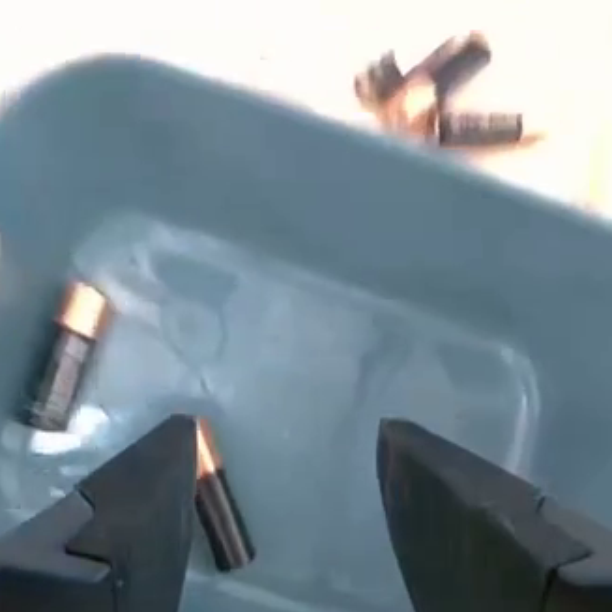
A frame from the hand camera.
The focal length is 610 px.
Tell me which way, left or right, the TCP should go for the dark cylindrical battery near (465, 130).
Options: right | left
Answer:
right
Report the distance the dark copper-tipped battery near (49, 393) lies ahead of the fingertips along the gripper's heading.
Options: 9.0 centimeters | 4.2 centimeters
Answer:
9.0 centimeters
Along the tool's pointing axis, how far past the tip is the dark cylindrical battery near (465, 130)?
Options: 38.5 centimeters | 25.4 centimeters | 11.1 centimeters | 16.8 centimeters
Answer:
16.8 centimeters
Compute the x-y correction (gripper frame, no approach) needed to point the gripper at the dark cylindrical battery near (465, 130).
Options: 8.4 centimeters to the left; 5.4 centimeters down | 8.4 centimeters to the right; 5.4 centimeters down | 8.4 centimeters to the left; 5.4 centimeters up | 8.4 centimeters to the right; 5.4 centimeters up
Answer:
8.4 centimeters to the right; 5.4 centimeters up
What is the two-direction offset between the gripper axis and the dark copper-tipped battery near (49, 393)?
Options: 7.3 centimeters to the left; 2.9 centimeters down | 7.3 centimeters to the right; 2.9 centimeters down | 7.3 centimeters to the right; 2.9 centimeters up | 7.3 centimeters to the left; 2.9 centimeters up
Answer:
7.3 centimeters to the left; 2.9 centimeters down
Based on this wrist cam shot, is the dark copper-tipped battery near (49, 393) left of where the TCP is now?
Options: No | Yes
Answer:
Yes
